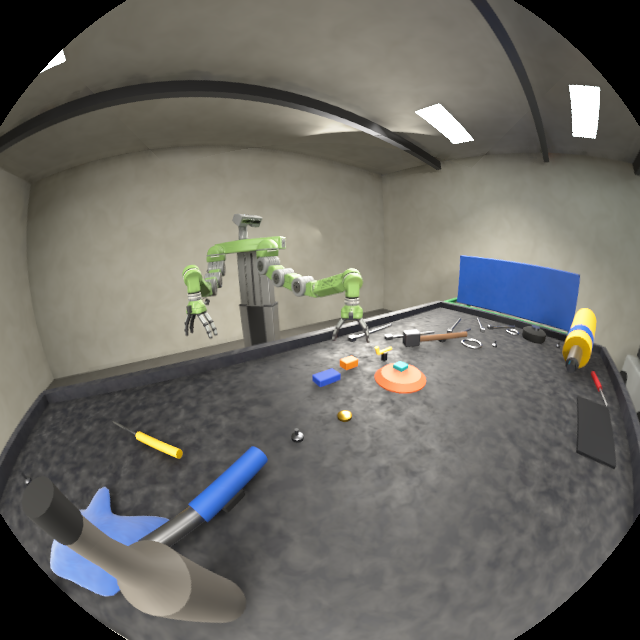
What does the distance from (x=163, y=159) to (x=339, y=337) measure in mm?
3636

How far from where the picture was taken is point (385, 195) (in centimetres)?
455.4

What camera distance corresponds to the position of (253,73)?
1.151m

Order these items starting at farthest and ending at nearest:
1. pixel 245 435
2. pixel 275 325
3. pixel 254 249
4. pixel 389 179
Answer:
pixel 389 179 > pixel 275 325 > pixel 254 249 > pixel 245 435

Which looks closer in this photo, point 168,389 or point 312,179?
point 168,389

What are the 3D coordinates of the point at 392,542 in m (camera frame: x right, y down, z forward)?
(0.141, 0.433, 0.268)

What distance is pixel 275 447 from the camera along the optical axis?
0.549 m

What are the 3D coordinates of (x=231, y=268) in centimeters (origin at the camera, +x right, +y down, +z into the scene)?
(-139.4, -81.1, 330.0)

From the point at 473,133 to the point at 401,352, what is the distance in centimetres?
344.9

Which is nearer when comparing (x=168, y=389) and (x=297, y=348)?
(x=168, y=389)

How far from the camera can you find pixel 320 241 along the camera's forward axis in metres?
4.051

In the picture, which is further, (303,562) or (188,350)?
(188,350)

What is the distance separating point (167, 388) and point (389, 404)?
90.3 centimetres

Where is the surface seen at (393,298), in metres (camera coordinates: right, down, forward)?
(1.722, -0.504, 5.075)

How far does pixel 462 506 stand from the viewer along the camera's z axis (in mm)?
306

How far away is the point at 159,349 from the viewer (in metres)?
2.905

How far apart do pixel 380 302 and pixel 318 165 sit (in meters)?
3.404

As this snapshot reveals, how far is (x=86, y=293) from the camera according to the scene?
2.032 metres

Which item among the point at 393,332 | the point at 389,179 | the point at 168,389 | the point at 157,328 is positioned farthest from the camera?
the point at 389,179

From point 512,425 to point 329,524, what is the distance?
646mm

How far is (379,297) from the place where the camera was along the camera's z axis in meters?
5.269

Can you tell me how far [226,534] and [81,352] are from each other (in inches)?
157.79

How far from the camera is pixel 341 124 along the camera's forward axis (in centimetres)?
232.9
